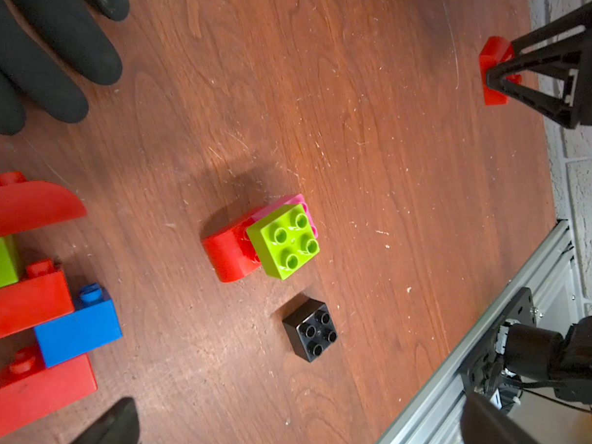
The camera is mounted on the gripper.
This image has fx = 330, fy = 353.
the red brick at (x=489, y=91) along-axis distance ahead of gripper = 29.7 cm
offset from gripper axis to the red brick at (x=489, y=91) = right 19.4 cm, up 4.3 cm
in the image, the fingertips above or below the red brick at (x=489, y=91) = below
